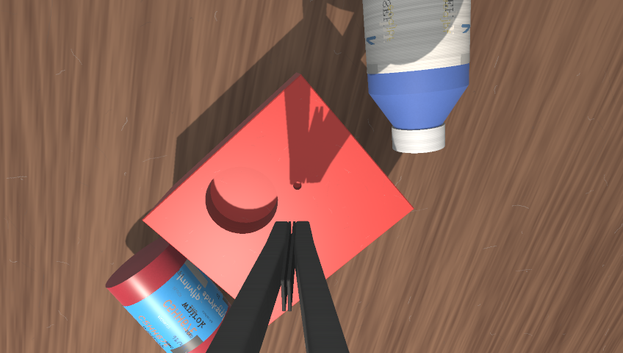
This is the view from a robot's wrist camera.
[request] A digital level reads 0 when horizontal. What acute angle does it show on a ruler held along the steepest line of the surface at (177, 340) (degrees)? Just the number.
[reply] 2
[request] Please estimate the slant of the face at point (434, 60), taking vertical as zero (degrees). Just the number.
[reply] 88
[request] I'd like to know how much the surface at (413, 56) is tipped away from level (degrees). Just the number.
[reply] 24
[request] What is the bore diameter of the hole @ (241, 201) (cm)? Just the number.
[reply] 4
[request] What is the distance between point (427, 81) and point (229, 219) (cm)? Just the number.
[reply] 13
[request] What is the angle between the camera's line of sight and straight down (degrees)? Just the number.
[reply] 18
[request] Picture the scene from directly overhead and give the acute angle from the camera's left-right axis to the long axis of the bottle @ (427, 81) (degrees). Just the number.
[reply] 83
